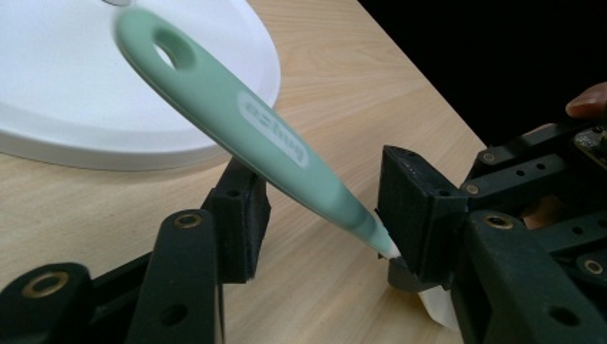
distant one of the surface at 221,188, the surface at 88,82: the surface at 88,82
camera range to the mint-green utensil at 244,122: 6.6 centimeters
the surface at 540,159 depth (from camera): 13.8 centimeters
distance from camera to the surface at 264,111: 7.1 centimeters
